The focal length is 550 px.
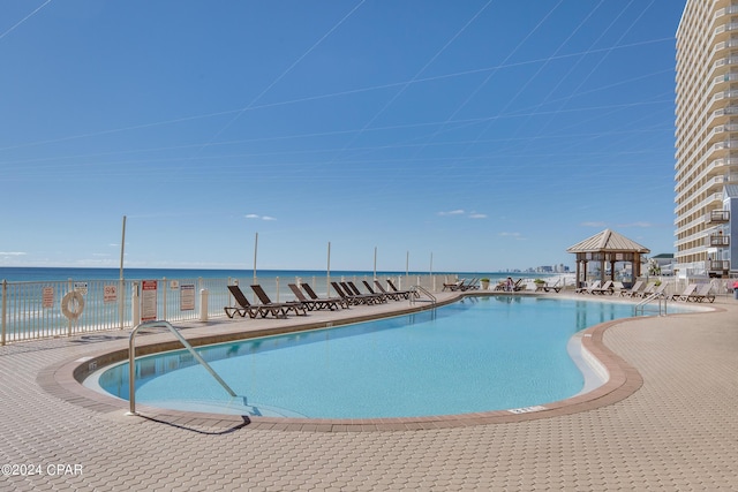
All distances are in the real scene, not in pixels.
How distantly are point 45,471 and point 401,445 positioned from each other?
2.34 meters

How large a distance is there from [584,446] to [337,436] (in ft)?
6.04

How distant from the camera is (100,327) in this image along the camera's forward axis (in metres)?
11.1

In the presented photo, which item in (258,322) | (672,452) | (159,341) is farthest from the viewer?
(258,322)

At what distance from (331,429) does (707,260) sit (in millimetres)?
53730

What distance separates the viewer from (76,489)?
317 cm

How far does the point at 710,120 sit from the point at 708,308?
137 ft

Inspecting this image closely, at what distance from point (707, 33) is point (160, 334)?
207 ft

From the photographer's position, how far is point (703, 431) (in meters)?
4.44

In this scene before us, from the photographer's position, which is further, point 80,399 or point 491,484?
point 80,399

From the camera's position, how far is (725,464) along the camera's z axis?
3.67 meters

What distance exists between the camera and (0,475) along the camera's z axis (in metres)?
3.35

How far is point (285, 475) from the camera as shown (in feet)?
11.2

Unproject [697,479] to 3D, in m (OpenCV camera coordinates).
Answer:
(2.02, 1.44, 3.38)

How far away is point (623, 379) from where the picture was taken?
640 centimetres

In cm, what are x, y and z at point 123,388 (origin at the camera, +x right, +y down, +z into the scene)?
(-305, 178, 683)

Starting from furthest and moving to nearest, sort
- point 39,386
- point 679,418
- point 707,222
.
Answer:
1. point 707,222
2. point 39,386
3. point 679,418

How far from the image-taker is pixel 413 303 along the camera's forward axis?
62.7 ft

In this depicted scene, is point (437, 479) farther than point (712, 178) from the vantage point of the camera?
No

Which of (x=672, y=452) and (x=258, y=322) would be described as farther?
(x=258, y=322)

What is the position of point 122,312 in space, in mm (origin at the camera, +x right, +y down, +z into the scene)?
(-4867, 1322, 10844)

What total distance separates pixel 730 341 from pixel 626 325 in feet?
8.68

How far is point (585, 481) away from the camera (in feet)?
11.0
